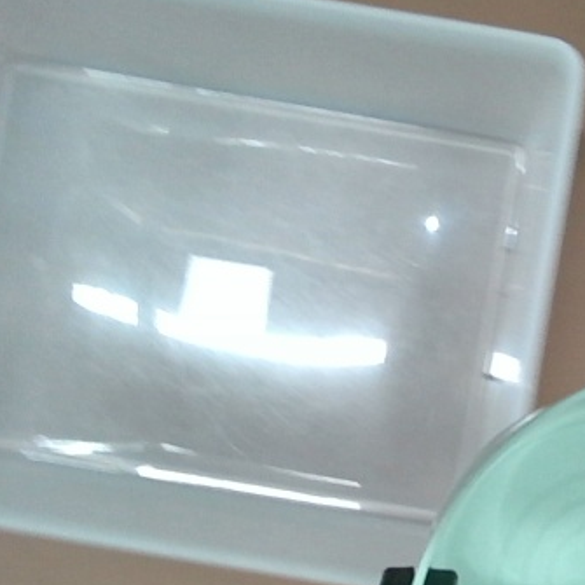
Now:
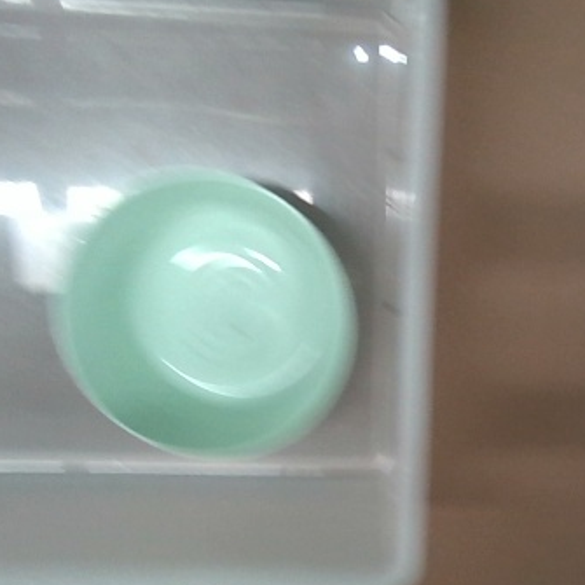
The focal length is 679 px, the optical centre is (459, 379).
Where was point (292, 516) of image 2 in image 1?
[382, 548]
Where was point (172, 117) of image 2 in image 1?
[334, 206]
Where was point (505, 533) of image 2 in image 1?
out of view
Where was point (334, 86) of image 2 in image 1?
[467, 196]
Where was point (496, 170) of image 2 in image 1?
out of view
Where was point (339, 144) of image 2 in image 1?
[465, 241]
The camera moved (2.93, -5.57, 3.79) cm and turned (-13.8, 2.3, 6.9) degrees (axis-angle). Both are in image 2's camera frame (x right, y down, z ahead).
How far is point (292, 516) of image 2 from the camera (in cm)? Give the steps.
Same point in image 1: (382, 548)
Lens distortion: small
Without the rotation = (382, 548) rotated by (13.8, -2.3, -6.9) degrees = (368, 391)
Disparity in y = 391 − 516 = -125 px
Pixels from centre = 391 − 379 = 12 px
Depth = (focal length × move down − pixels from centre × move ahead) / disparity = (679 × (-5.57) − 12 × 3.79) / (-125) = (-3782.03 − 45.48) / (-125) = -3827.51 / (-125) = 30.6 cm
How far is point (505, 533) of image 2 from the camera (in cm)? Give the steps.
Same point in image 1: out of view, so can't triangulate
Estimated depth ≈ 36.3 cm
